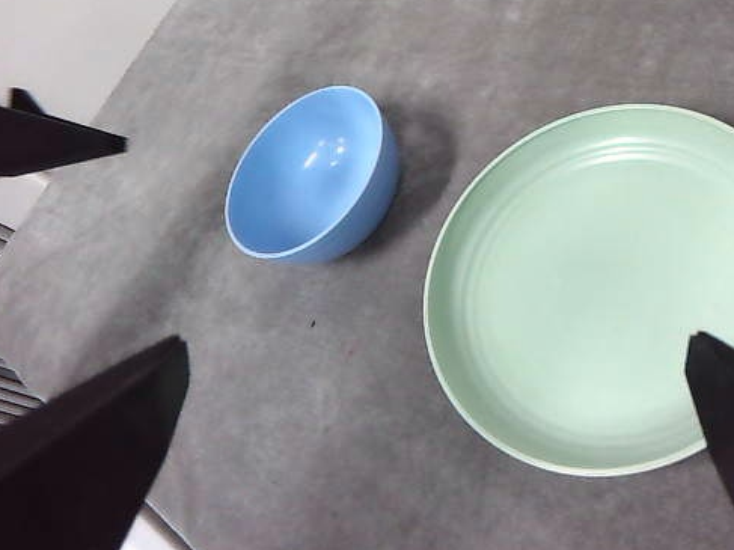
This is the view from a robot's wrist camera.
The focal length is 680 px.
> Looking at the image, how far left or right of the fingertips is the bowl seen at column 315, row 178? No need to be exact.
Left by 9 cm
> Looking at the image, how far left or right of the fingertips is the plate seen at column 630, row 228? No need to be exact.
Right by 11 cm
> i need the depth for the bowl seen at column 315, row 178
No need to be exact.
52 cm
> find the forward offset of the plate from the fingertips along the tool axis
No need to be exact.
23 cm
